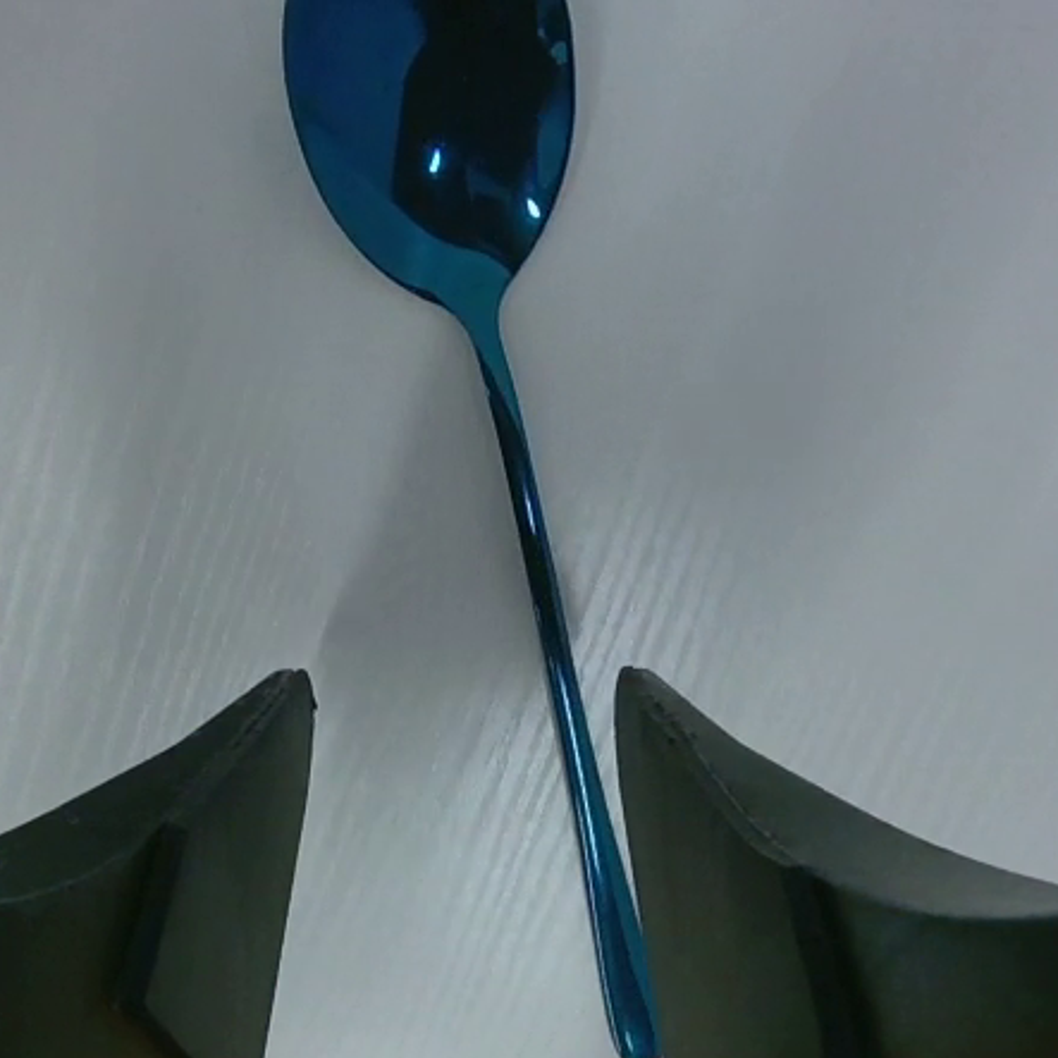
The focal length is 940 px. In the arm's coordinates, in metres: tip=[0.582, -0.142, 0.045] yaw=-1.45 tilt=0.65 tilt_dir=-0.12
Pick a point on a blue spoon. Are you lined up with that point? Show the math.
Blue spoon: at (433, 106)
Going straight down, the gripper lands at: (447, 666)
Gap right in the picture ~ -0.003 m
Gap up in the picture ~ 0.087 m
Picture right, in the arm's axes = (cos(yaw), sin(yaw)) = (cos(-1.45), sin(-1.45)) = (0.121, -0.993)
Picture up, in the arm's axes = (-sin(yaw), cos(yaw)) = (0.993, 0.121)
Move = gap right * picture right + gap up * picture up = -0.003 * (0.121, -0.993) + 0.087 * (0.993, 0.121) = (0.086, 0.014) m
Goal = tip + move = (0.582, -0.142) + (0.086, 0.014) = (0.668, -0.128) m
Distance to move = sqrt(0.086**2 + 0.014**2) = 0.087 m
Lined up (within 0.02 m)? 0.087 >= 0.02, so no
